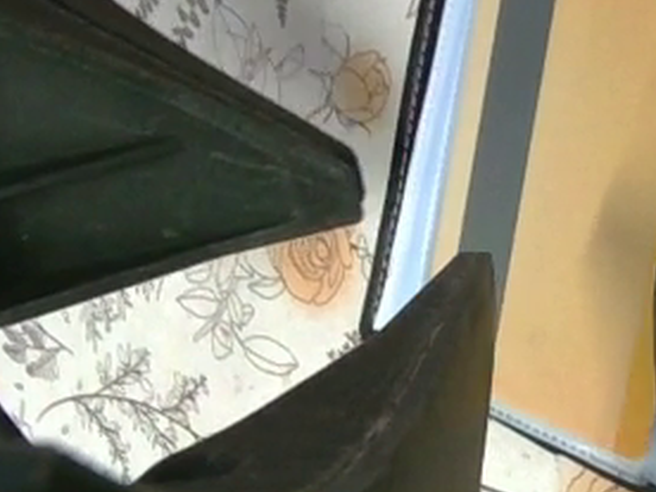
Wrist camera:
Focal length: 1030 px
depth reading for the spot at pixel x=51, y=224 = 21.2 cm
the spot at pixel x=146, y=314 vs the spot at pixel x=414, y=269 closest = the spot at pixel x=414, y=269
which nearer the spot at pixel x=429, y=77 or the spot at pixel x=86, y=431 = the spot at pixel x=429, y=77
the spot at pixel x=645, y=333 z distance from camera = 16.7 cm
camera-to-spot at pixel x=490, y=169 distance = 19.0 cm
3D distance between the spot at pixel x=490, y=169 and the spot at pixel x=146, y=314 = 13.9 cm
